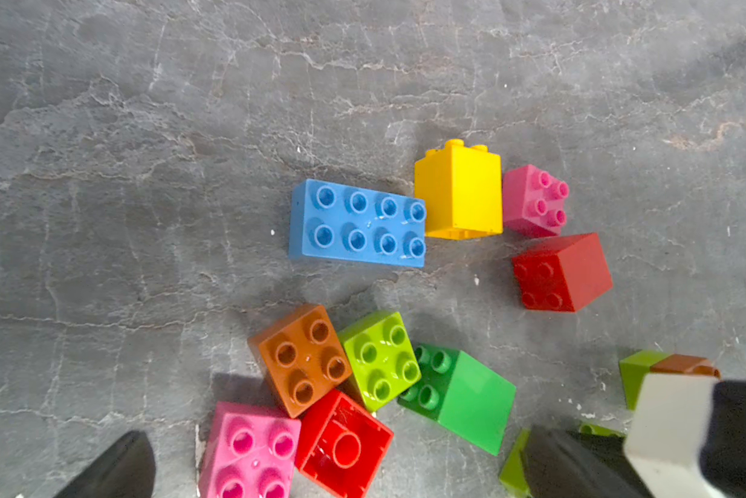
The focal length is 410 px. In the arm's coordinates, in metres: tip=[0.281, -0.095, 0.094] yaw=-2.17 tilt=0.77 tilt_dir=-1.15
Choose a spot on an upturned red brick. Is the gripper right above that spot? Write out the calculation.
Upturned red brick: at (343, 449)
Going straight down, the gripper lands at: (241, 382)
Gap right in the image ≈ 0.038 m
Gap up in the image ≈ -0.026 m
Image right, in the arm's axes = (cos(yaw), sin(yaw)) = (cos(-2.17), sin(-2.17)) = (-0.564, -0.826)
Image up, in the arm's axes = (-sin(yaw), cos(yaw)) = (0.826, -0.564)
Move = gap right × image right + gap up × image up = 0.038 × (-0.564, -0.826) + (-0.026) × (0.826, -0.564) = (-0.043, -0.017) m
Target = tip + move = (0.281, -0.095) + (-0.043, -0.017) = (0.238, -0.112) m
Distance to move = √((-0.043)² + (-0.017)²) = 0.046 m
Lined up (within 0.02 m)? 0.046 ≥ 0.02, so no
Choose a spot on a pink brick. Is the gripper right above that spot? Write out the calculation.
Pink brick: at (249, 458)
Going straight down, the gripper lands at: (241, 382)
Gap right in the image ≈ -0.002 m
Gap up in the image ≈ -0.022 m
Image right, in the arm's axes = (cos(yaw), sin(yaw)) = (cos(-2.17), sin(-2.17)) = (-0.564, -0.826)
Image up, in the arm's axes = (-sin(yaw), cos(yaw)) = (0.826, -0.564)
Move = gap right × image right + gap up × image up = -0.002 × (-0.564, -0.826) + (-0.022) × (0.826, -0.564) = (-0.017, 0.014) m
Target = tip + move = (0.281, -0.095) + (-0.017, 0.014) = (0.264, -0.081) m
Distance to move = √((-0.017)² + 0.014²) = 0.022 m
Lined up (within 0.02 m)? 0.022 ≥ 0.02, so no
